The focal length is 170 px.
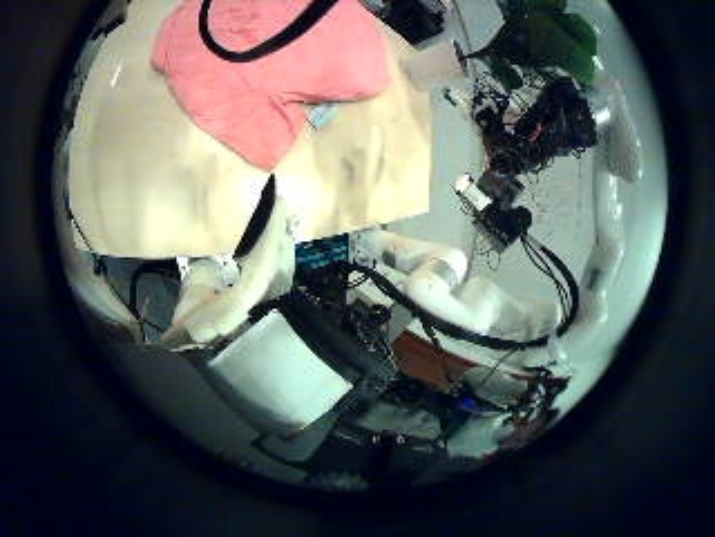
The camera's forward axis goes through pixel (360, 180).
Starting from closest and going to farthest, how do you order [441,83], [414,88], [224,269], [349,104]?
[224,269]
[349,104]
[441,83]
[414,88]

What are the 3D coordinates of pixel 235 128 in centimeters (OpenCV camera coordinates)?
(-22.3, -9.4, 25.1)

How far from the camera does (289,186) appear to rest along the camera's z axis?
1.131 ft

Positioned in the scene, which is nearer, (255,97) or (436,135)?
(255,97)

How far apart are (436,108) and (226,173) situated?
4.119 ft

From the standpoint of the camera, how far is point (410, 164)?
0.625 meters

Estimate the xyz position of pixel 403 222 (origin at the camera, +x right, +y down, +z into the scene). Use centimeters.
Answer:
(35.4, 34.0, 134.4)

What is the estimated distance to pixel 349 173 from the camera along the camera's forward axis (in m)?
0.448

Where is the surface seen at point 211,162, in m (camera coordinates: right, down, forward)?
(-0.270, -0.034, 0.241)

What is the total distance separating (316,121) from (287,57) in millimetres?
166

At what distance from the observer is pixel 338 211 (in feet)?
1.414

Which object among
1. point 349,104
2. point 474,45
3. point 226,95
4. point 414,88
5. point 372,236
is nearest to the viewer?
point 226,95

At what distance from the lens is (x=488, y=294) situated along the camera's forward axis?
0.230 metres

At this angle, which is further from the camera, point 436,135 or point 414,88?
point 436,135

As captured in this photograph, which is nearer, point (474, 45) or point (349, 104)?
point (349, 104)

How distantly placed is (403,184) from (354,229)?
253 mm

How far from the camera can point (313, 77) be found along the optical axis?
342 millimetres

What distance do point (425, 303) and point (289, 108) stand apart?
45.2cm

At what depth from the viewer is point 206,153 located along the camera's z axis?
233mm

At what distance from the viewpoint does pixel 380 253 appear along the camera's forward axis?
0.442m

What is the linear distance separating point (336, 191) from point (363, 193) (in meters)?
0.090

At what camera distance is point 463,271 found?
0.312 m

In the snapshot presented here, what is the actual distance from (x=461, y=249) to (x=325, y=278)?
0.984m
